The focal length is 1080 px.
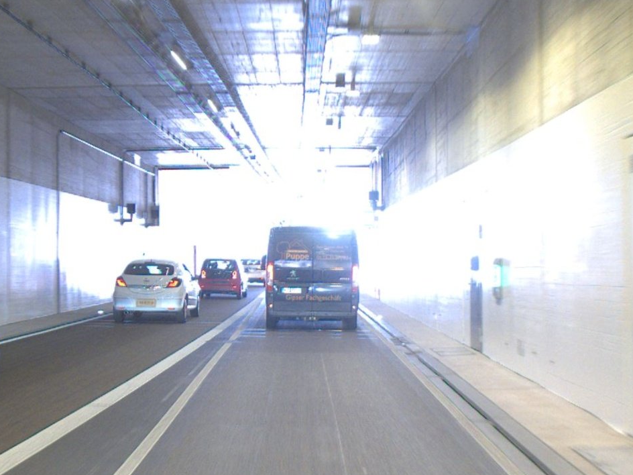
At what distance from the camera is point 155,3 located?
1496 cm

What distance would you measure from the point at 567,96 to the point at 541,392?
3235 mm

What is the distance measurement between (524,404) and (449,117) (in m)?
10.6

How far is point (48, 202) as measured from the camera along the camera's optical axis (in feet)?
87.1

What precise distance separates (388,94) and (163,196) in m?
22.7

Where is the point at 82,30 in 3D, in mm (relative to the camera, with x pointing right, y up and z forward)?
(-3773, 3185, 17463)

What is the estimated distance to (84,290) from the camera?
30.3 metres

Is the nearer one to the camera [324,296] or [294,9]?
[294,9]

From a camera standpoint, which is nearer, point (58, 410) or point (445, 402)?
point (58, 410)

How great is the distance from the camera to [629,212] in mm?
9691

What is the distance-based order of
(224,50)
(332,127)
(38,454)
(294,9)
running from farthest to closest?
(332,127)
(224,50)
(294,9)
(38,454)

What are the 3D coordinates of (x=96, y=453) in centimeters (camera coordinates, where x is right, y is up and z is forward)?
(-179, -167, 872)

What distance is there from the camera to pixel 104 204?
1315 inches

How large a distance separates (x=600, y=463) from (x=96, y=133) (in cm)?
2546

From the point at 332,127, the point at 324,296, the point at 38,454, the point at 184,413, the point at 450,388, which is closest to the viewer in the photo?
the point at 38,454

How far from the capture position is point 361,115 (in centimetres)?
2865

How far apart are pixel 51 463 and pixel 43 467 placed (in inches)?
4.3

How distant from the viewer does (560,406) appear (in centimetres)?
1136

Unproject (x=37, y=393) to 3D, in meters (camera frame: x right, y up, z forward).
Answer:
(-3.23, -1.72, 12.43)

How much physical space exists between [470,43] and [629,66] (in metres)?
9.42

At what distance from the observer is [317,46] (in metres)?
18.2

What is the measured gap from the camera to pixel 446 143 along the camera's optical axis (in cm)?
2173

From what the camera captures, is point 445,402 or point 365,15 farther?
point 365,15
